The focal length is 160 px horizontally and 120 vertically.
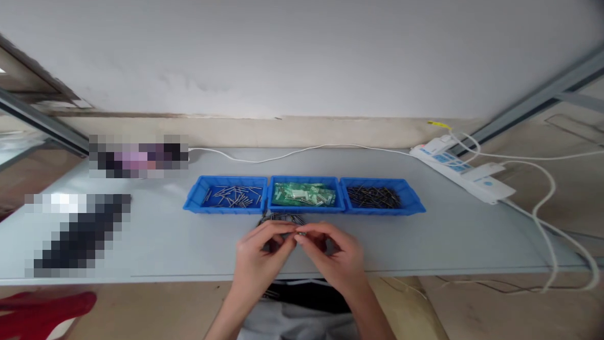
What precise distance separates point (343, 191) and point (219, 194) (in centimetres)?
26.8

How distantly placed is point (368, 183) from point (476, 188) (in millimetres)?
271

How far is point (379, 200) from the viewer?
1.244 ft

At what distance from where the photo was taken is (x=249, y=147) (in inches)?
19.17

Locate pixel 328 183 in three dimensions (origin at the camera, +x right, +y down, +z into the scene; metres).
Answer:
(0.058, 0.039, 0.374)

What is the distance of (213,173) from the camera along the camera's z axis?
1.430 ft

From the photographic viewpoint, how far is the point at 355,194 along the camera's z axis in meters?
0.383

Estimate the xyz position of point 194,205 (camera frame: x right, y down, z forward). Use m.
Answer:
(-0.212, 0.094, 0.300)

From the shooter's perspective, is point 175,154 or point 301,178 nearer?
point 301,178

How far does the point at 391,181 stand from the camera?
38.5 centimetres

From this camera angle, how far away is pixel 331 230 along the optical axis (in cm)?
23.4

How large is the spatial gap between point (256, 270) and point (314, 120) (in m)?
0.408

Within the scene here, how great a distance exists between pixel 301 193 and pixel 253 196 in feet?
0.357

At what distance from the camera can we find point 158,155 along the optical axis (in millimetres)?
361

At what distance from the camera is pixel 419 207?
341mm

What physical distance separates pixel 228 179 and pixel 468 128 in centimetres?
63.9

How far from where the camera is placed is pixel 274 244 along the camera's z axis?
0.274m

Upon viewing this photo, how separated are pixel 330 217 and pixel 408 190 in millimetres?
180

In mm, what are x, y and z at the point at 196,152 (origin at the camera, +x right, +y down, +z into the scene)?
(-283, -62, 402)
